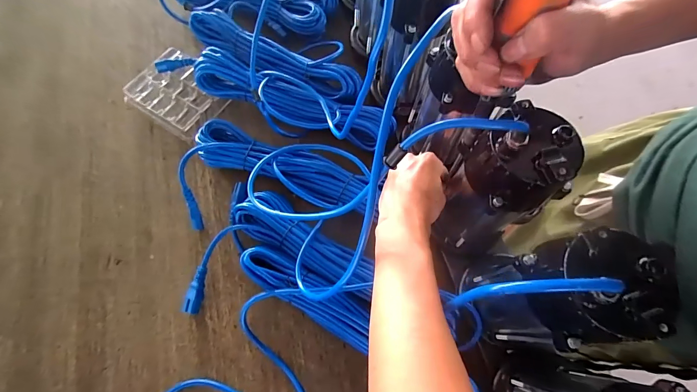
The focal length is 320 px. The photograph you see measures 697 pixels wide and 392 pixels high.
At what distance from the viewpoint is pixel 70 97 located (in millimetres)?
606

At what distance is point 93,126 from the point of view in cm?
59.0

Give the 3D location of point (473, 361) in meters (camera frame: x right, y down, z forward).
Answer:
(0.164, 0.216, 0.426)

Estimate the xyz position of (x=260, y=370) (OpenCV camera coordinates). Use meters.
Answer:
(-0.117, 0.234, 0.435)

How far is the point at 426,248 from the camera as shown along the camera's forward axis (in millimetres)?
295

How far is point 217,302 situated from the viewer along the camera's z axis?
0.472 metres

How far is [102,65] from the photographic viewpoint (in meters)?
0.654

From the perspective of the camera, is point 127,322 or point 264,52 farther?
point 264,52

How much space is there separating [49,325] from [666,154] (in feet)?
2.747

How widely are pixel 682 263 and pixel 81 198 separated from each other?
2.578ft

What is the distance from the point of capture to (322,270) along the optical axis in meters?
0.446

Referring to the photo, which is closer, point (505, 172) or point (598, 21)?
point (598, 21)

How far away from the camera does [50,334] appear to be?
18.13 inches

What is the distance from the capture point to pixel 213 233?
510mm

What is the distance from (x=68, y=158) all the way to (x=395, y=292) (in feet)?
2.058

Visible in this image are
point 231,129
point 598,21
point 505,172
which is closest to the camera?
point 598,21

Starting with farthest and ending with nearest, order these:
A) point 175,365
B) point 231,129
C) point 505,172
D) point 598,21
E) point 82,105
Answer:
1. point 82,105
2. point 231,129
3. point 175,365
4. point 505,172
5. point 598,21

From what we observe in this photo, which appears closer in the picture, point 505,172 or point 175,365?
point 505,172

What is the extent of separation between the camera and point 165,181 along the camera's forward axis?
0.548 m

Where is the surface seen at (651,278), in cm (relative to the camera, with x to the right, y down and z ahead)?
(23.4, 6.4, 25.0)

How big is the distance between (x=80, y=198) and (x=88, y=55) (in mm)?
323

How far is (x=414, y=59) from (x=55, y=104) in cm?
68.3

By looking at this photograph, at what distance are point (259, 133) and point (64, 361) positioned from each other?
0.446 metres
